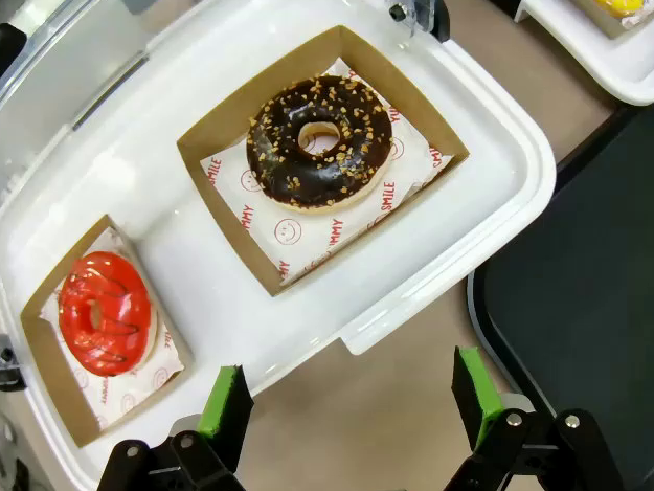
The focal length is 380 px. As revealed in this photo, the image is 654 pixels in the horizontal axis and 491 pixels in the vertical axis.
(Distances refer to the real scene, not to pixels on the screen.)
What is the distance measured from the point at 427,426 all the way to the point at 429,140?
184 millimetres

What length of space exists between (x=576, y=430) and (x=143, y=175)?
0.306 metres

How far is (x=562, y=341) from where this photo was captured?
20.7cm

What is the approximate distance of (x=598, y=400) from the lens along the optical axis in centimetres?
19.6

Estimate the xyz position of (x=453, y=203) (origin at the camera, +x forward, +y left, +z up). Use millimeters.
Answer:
(224, -78, 26)

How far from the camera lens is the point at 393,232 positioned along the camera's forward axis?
23.0 centimetres

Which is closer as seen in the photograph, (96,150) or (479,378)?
(479,378)

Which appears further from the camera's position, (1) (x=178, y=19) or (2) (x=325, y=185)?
(1) (x=178, y=19)

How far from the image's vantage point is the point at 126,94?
0.943 feet

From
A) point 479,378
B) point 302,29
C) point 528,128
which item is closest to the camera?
point 479,378

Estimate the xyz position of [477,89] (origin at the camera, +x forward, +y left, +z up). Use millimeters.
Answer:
(220, -98, 103)

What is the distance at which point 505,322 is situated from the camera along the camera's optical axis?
21.6cm

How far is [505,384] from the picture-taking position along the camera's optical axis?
0.701ft

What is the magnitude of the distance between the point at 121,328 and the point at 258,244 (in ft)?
0.353

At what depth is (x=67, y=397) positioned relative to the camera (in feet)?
0.803

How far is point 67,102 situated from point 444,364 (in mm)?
373

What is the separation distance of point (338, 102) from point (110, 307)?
0.645 feet

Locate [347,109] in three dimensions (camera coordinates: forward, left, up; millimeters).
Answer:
(217, -12, 82)

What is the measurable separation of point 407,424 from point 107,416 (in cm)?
23.6

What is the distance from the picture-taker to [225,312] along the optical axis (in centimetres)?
24.4

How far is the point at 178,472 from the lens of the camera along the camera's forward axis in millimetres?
85

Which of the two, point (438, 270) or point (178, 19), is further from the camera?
point (178, 19)

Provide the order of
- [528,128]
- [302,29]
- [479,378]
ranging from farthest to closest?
[302,29]
[528,128]
[479,378]
